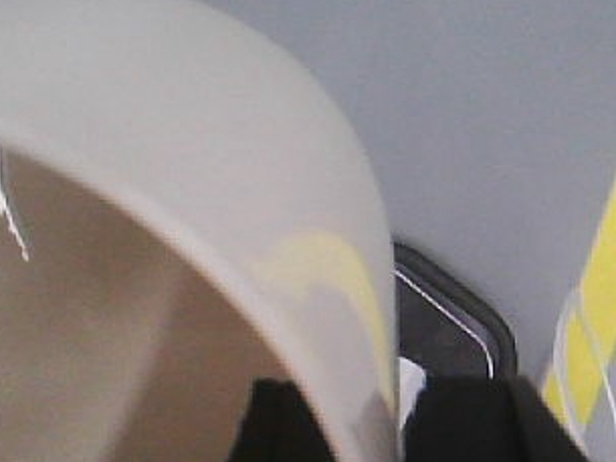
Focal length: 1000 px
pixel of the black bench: Can't see any black bench
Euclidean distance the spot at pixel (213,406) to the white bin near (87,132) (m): 0.110
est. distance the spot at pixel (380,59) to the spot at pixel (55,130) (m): 0.985
